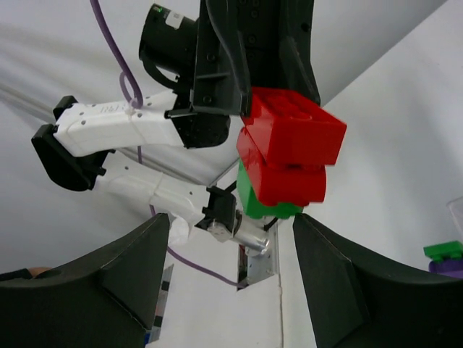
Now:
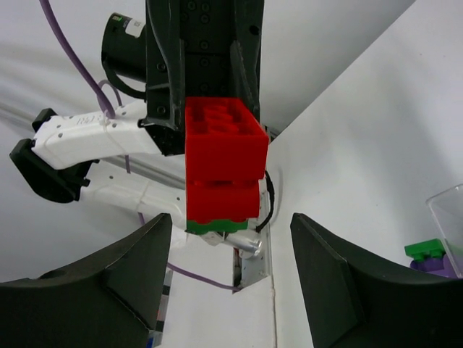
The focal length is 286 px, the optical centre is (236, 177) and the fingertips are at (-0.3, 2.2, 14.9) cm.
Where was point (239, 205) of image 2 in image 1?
[307, 189]
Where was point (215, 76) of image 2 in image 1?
[258, 70]
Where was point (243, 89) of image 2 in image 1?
[302, 82]
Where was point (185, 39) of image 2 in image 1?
[242, 31]
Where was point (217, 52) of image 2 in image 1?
[262, 47]
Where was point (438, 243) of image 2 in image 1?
[457, 245]
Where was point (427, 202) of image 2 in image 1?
[448, 205]
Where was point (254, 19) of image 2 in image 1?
[305, 17]
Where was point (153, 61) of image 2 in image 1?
[202, 51]
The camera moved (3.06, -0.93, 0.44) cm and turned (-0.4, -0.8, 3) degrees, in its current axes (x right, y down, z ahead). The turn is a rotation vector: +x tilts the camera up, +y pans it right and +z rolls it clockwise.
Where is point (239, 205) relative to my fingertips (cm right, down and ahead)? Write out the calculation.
In image 1: (307, 189)
Lens distortion: small
With the camera's turn undone = (307, 189) rotated by (0.4, 0.8, -3) degrees = (312, 183)
Parallax in x = 312 - 239 = 73 px
Pixels from centre = 312 - 236 = 76 px
Depth = (focal length * move right - pixels from centre * move ahead) / parallax = (286 * 3.06 - 76 * 0.44) / 73 = (875.16 - 33.44) / 73 = 841.72 / 73 = 11.5 cm
Right of the camera = (x - centre x) * depth / focal length = (239 - 236) * 11.5 / 286 = 0.1 cm
Down from the camera = (y - centre y) * depth / focal length = (205 - 177) * 11.5 / 286 = 1.1 cm
Offset = (right, down, depth) - fingertips = (0.1, 1.1, 11.5) - (-0.3, 2.2, 14.9) = (0.4, -1.1, -3.4) cm
If I closed now, would that point be between the fingertips? no
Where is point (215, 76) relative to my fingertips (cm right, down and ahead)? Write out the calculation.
In image 1: (258, 70)
Lens distortion: small
With the camera's turn undone = (258, 70) rotated by (0.4, 0.8, -3) degrees = (256, 66)
Parallax in x = 256 - 215 = 41 px
Pixels from centre = 256 - 236 = 20 px
Depth = (focal length * move right - pixels from centre * move ahead) / parallax = (286 * 3.06 - 20 * 0.44) / 41 = (875.16 - 8.8) / 41 = 866.36 / 41 = 21.1 cm
Right of the camera = (x - centre x) * depth / focal length = (215 - 236) * 21.1 / 286 = -1.5 cm
Down from the camera = (y - centre y) * depth / focal length = (76 - 177) * 21.1 / 286 = -7.5 cm
Offset = (right, down, depth) - fingertips = (-1.5, -7.5, 21.1) - (-0.3, 2.2, 14.9) = (-1.2, -9.7, 6.2) cm
If I closed now, would that point be between the fingertips? no
